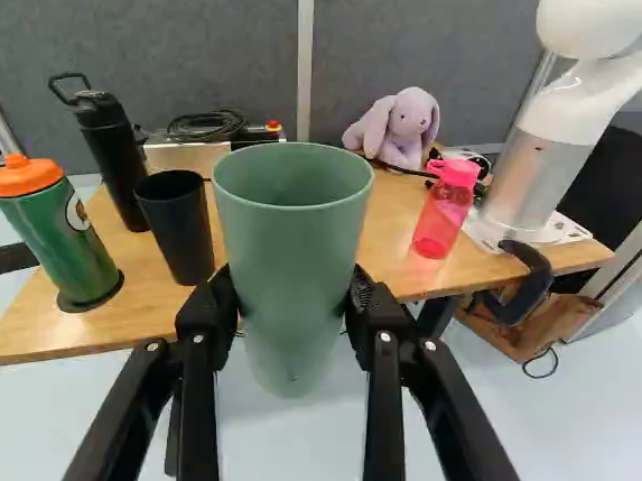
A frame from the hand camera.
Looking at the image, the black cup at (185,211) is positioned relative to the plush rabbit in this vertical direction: down.
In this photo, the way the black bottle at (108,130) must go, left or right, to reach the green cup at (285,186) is right.
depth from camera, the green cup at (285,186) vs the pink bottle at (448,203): closer
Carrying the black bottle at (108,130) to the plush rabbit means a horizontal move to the right in the frame.
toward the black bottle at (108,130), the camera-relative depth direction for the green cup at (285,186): farther
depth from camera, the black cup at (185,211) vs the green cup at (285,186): farther
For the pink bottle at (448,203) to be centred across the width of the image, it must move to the left.
